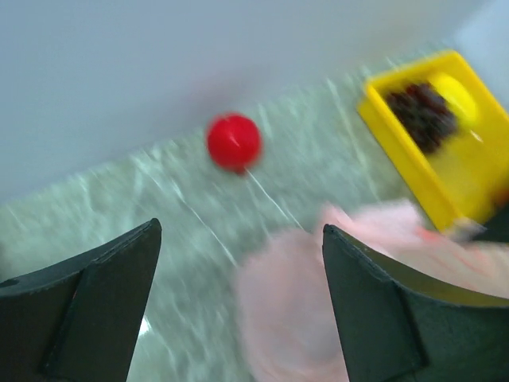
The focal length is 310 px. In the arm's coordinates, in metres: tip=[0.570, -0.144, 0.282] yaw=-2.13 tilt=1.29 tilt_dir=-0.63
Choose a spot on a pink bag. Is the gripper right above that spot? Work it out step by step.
Pink bag: at (287, 322)
Going straight down, the gripper lands at: (199, 287)
Error right in the picture ≈ 0.115 m
Error up in the picture ≈ -0.040 m
Picture right, in the arm's axes = (cos(yaw), sin(yaw)) = (cos(-2.13), sin(-2.13)) = (-0.531, -0.848)
Picture up, in the arm's axes = (-sin(yaw), cos(yaw)) = (0.848, -0.531)
Move = error right × picture right + error up × picture up = 0.115 × (-0.531, -0.848) + (-0.040) × (0.848, -0.531) = (-0.095, -0.076) m
New position = tip + move = (0.570, -0.144) + (-0.095, -0.076) = (0.475, -0.220) m
Length of the move = √((-0.095)² + (-0.076)²) = 0.122 m
Lined up (within 0.02 m)? 0.122 ≥ 0.02, so no
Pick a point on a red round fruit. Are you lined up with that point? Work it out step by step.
Red round fruit: at (234, 137)
Going straight down, the gripper lands at: (199, 287)
Error right in the picture ≈ 0.025 m
Error up in the picture ≈ 0.174 m
Picture right, in the arm's axes = (cos(yaw), sin(yaw)) = (cos(-2.13), sin(-2.13)) = (-0.531, -0.848)
Picture up, in the arm's axes = (-sin(yaw), cos(yaw)) = (0.848, -0.531)
Move = error right × picture right + error up × picture up = 0.025 × (-0.531, -0.848) + 0.174 × (0.848, -0.531) = (0.134, -0.114) m
New position = tip + move = (0.570, -0.144) + (0.134, -0.114) = (0.704, -0.258) m
Length of the move = √(0.134² + (-0.114)²) = 0.176 m
Lined up (within 0.02 m)? 0.176 ≥ 0.02, so no
